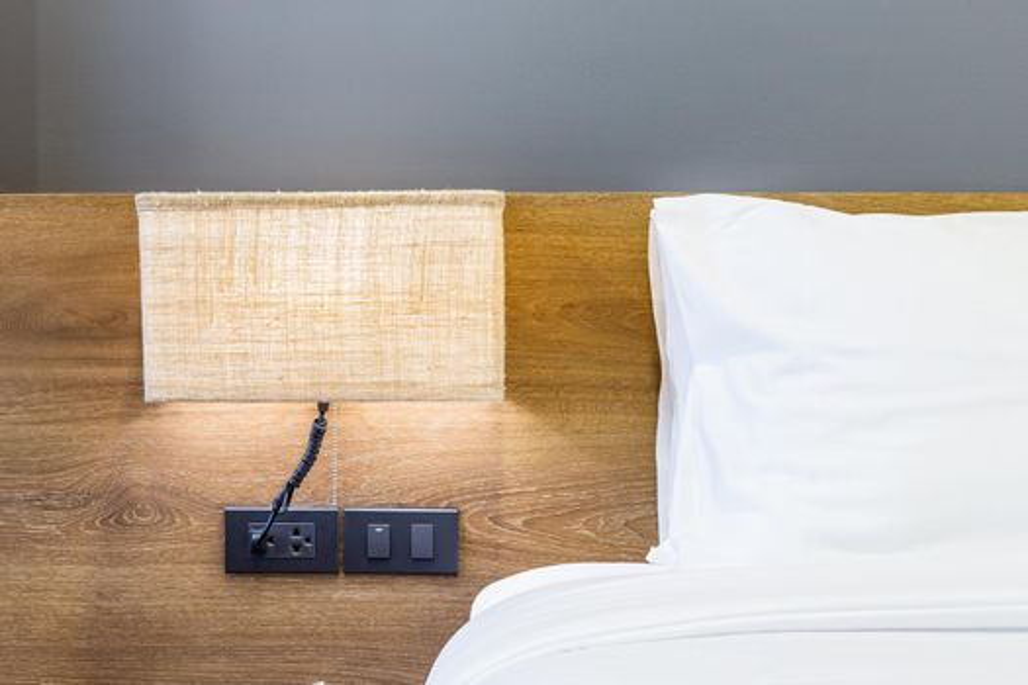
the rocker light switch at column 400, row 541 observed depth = 1.68 m
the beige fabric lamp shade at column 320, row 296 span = 0.35 m
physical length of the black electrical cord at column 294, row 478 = 0.17 m
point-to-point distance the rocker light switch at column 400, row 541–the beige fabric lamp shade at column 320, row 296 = 0.29 m
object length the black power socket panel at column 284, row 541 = 0.12 m
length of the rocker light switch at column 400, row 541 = 0.12 m
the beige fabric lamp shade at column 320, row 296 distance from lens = 1.56 m
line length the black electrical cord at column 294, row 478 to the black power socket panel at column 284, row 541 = 0.09 m
